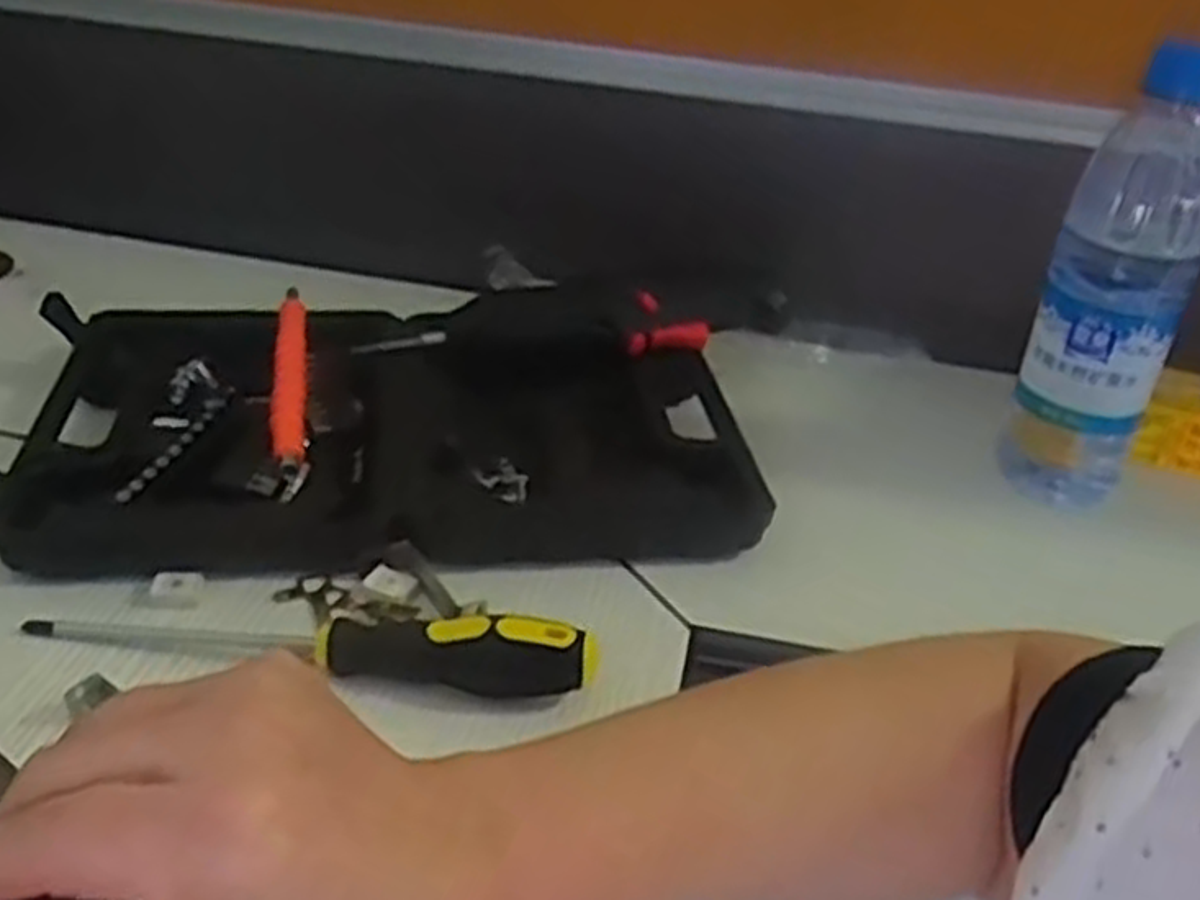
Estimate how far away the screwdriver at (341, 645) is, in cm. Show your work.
Edge pixels: (26, 634), (592, 638)
Real span across the view ≈ 22.0 cm
Apparent span = √((592 - 26)² + (638 - 634)²) = 566 px
Focal length ≈ 1120 px
Distance from the camera = focal length × real span / apparent span = 1120 × 22.0 / 566 = 43.5 cm
